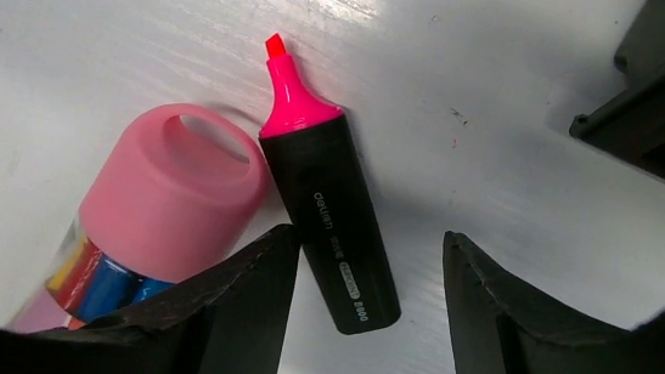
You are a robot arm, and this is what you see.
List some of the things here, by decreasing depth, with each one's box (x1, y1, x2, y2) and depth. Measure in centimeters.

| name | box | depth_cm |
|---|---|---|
| black plastic object | [260, 115, 400, 334] | 13.9 |
| pink capped bottle | [10, 103, 266, 333] | 12.3 |

